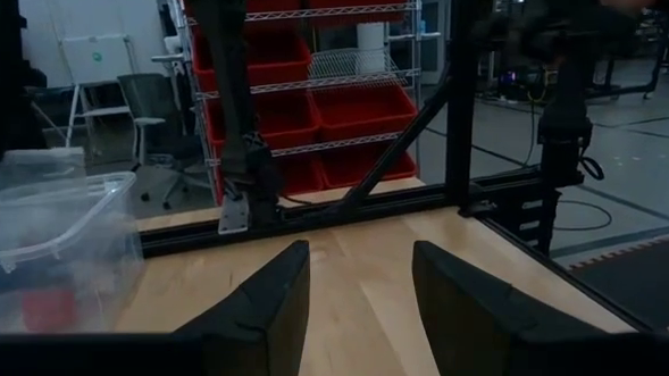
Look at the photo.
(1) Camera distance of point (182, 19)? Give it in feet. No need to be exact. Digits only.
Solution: 6
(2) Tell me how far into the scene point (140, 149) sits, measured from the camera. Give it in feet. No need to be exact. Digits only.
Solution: 10
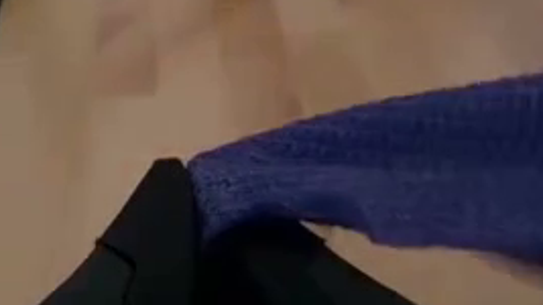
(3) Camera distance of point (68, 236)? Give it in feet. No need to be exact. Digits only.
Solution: 1
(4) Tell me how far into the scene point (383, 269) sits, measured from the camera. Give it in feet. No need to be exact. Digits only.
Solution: 1
